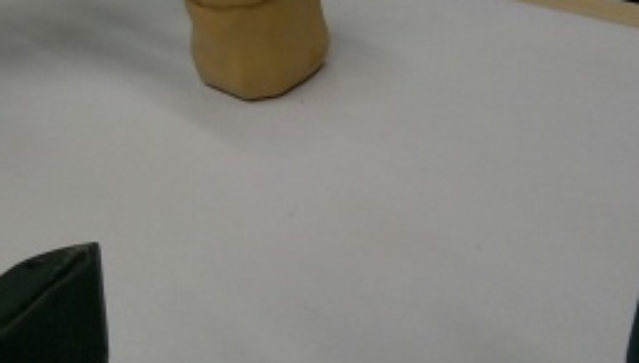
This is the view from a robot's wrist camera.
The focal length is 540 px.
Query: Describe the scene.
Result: A plain, pale surface fills most of the view, with a tan, faceted object partly cut off by the top edge. Dark gripper fingers show at the lower left and right edge, and a strip of light wood-coloured edging is at the upper right.
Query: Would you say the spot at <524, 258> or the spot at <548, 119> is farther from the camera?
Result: spot at <548, 119>
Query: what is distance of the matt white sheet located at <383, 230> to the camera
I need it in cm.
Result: 23.3
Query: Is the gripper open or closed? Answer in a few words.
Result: It is open.
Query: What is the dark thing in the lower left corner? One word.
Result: Gripper
